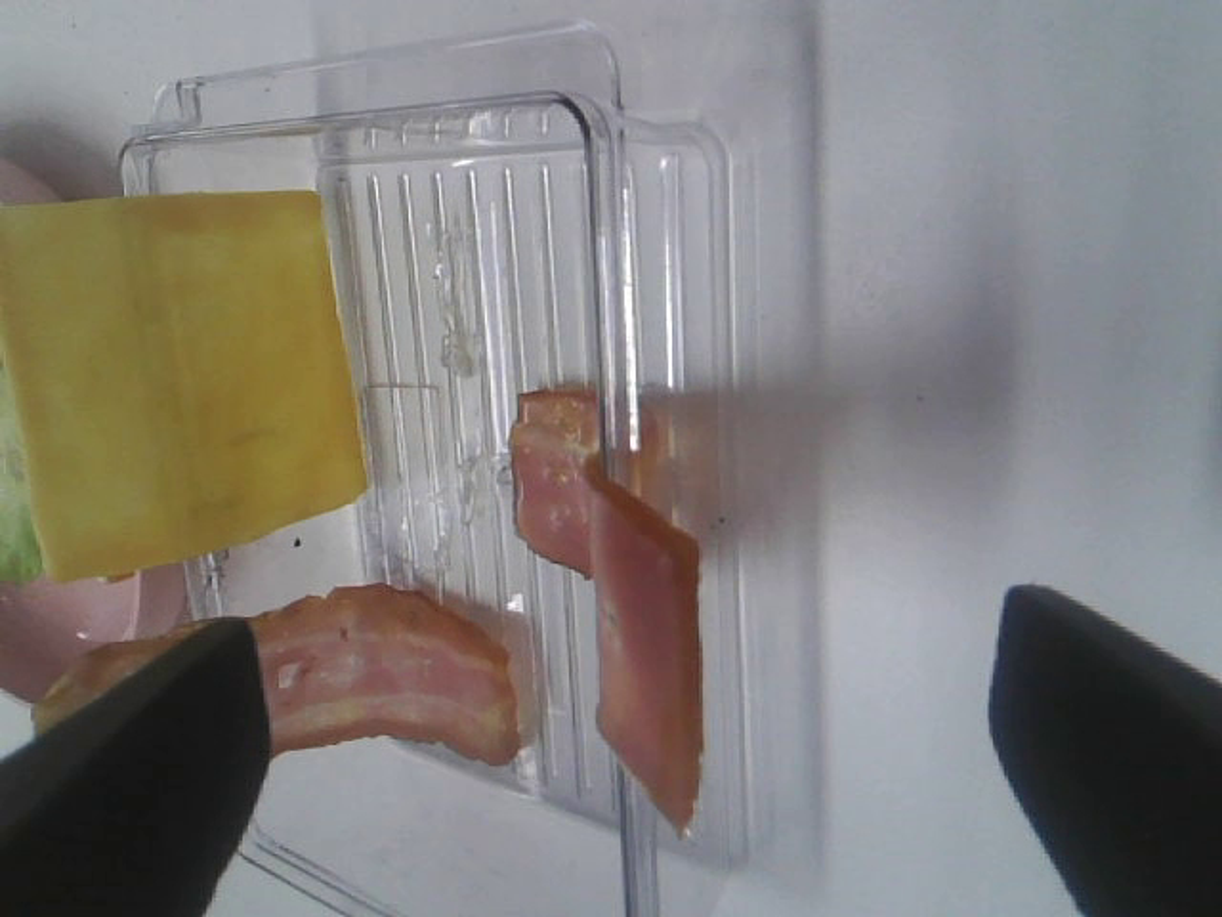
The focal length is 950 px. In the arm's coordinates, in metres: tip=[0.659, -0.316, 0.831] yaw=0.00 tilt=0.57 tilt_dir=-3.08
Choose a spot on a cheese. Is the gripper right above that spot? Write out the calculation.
Cheese: pixel (176, 358)
Going straight down, the gripper lands at: (681, 600)
Offset right in the picture ≈ -0.148 m
Offset up in the picture ≈ -0.001 m
Picture right, in the arm's axes = (cos(yaw), sin(yaw)) = (cos(0.00), sin(0.00)) = (1.000, 0.000)
Picture up, in the arm's axes = (-sin(yaw), cos(yaw)) = (0.000, 1.000)
Move = offset right × picture right + offset up × picture up = -0.148 × (1.000, 0.000) + (-0.001) × (0.000, 1.000) = (-0.148, -0.001) m
Target = tip + move = (0.659, -0.316) + (-0.148, -0.001) = (0.511, -0.317) m
Distance to move = √((-0.148)² + (-0.001)²) = 0.148 m
Lined up (within 0.02 m)? 0.148 ≥ 0.02, so no
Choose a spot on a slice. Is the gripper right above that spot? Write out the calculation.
Slice: pixel (367, 660)
Going straight down, the gripper lands at: (681, 600)
Offset right in the picture ≈ -0.122 m
Offset up in the picture ≈ -0.093 m
Picture right, in the arm's axes = (cos(yaw), sin(yaw)) = (cos(0.00), sin(0.00)) = (1.000, 0.000)
Picture up, in the arm's axes = (-sin(yaw), cos(yaw)) = (0.000, 1.000)
Move = offset right × picture right + offset up × picture up = -0.122 × (1.000, 0.000) + (-0.093) × (0.000, 1.000) = (-0.122, -0.093) m
Target = tip + move = (0.659, -0.316) + (-0.122, -0.093) = (0.537, -0.409) m
Distance to move = √((-0.122)² + (-0.093)²) = 0.153 m
Lined up (within 0.02 m)? 0.153 ≥ 0.02, so no
